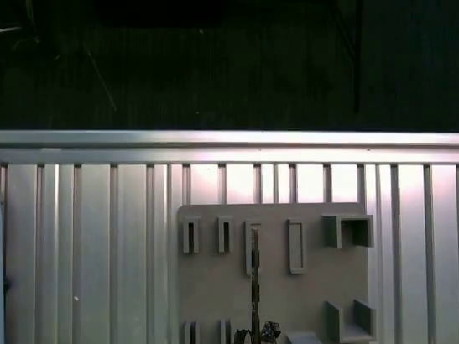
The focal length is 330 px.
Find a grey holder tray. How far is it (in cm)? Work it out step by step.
Location: (313, 243)
Edge pixels: (180, 289), (367, 286)
Apparent size = sqrt((367 - 180)**2 + (289 - 286)**2) = 187 px
True size ~ 20.4 cm
Distance from the camera = focal length * true size / apparent size = 330 * 20.4 / 187 = 36.0 cm
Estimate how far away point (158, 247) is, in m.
0.363
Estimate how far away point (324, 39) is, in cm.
121.1
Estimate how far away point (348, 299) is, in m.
0.364
